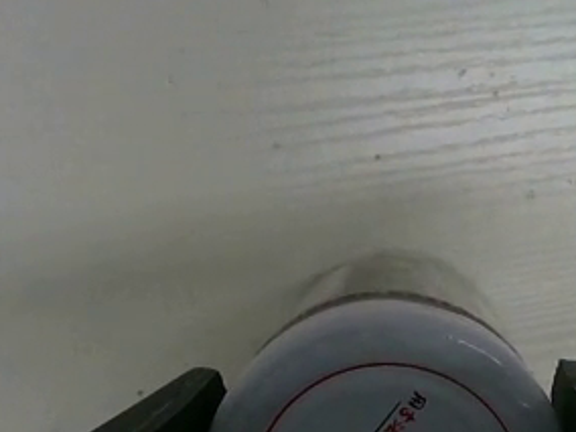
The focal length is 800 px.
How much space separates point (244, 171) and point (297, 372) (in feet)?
0.35

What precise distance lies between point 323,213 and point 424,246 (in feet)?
0.10

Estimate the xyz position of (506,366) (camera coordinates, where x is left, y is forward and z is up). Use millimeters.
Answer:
(-34, 119, -23)

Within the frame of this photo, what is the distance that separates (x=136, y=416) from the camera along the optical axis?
11.9 cm

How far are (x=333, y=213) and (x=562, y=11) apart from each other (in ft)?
0.27

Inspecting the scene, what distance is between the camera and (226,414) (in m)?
0.13

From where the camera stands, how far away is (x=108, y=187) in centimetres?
22.8

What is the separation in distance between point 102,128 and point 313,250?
2.57 inches

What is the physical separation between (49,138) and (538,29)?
135 millimetres

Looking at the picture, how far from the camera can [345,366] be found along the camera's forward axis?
121 mm

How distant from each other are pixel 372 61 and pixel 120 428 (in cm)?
13.4

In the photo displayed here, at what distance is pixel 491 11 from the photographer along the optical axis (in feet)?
0.69

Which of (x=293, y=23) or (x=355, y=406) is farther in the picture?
(x=293, y=23)

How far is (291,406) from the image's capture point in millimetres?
122

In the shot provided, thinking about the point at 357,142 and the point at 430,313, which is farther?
the point at 357,142

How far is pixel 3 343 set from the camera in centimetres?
23.4

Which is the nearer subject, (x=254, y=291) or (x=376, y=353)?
(x=376, y=353)

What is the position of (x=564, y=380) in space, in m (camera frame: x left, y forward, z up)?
(-0.047, 0.129, -0.028)

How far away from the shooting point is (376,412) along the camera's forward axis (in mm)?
120

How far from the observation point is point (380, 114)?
0.22 metres

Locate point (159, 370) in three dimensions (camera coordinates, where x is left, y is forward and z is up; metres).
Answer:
(0.035, 0.228, -0.043)
